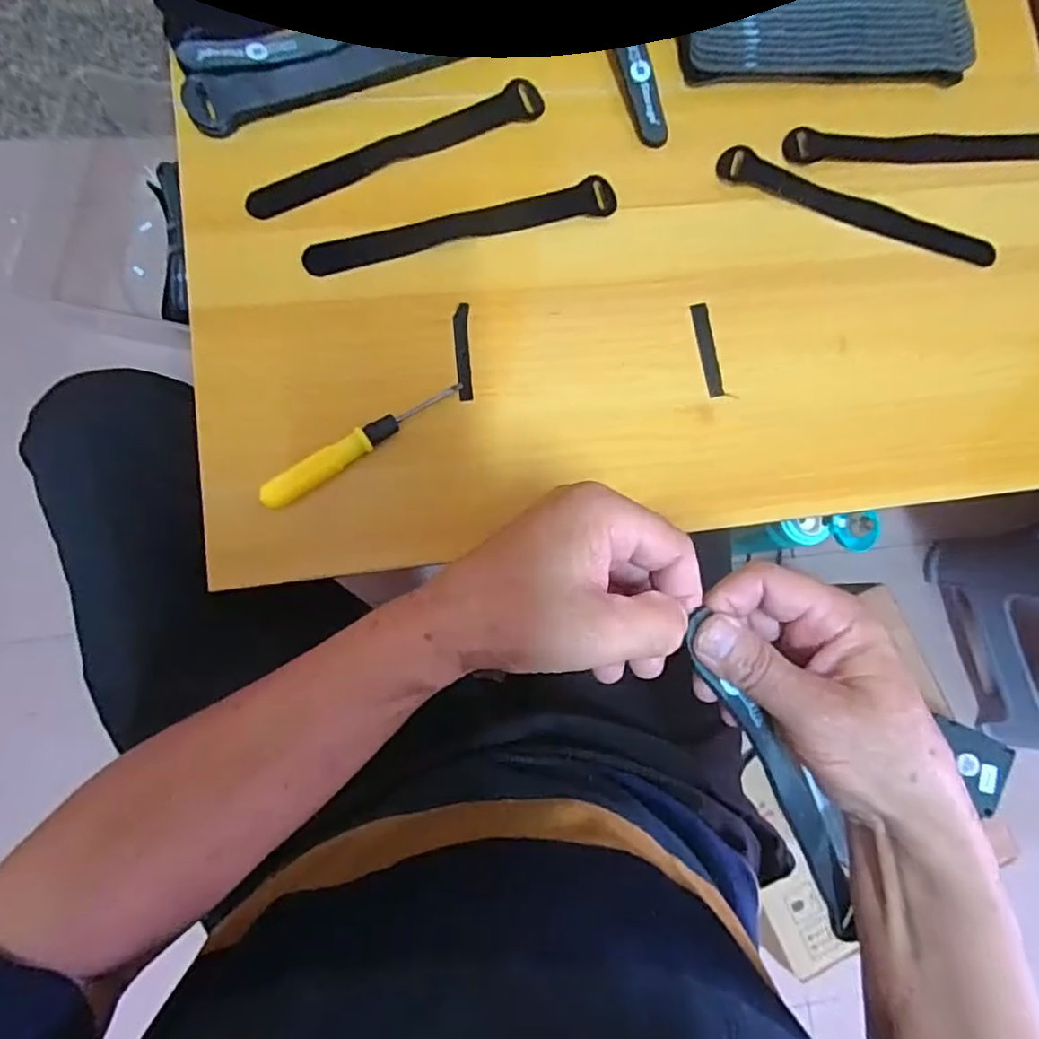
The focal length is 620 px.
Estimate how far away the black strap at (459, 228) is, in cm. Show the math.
Opposite edges: (301, 260), (615, 192)
Real size across the view ≈ 20.2 cm
Apparent size = sqrt((615 - 301)^2 + (260 - 192)^2) = 321 px
Distance from the camera = focal length * real size / apparent size = 620 * 20.2 / 321 = 39.0 cm
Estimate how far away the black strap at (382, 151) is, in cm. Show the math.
Opposite edges: (245, 204), (540, 93)
Real size across the view ≈ 19.9 cm
Apparent size = sqrt((540 - 245)^2 + (204 - 93)^2) = 315 px
Distance from the camera = focal length * real size / apparent size = 620 * 19.9 / 315 = 39.2 cm
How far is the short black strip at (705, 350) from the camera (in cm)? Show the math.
Opposite edges: (697, 304), (718, 398)
Real size across the view ≈ 6.2 cm
Apparent size = sqrt((718 - 697)^2 + (398 - 304)^2) = 96 px
Distance from the camera = focal length * real size / apparent size = 620 * 6.2 / 96 = 40.0 cm
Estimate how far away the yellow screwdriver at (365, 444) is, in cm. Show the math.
Opposite edges: (262, 505), (456, 384)
Real size across the view ≈ 13.1 cm
Apparent size = sqrt((456 - 262)^2 + (505 - 384)^2) = 229 px
Distance from the camera = focal length * real size / apparent size = 620 * 13.1 / 229 = 35.5 cm
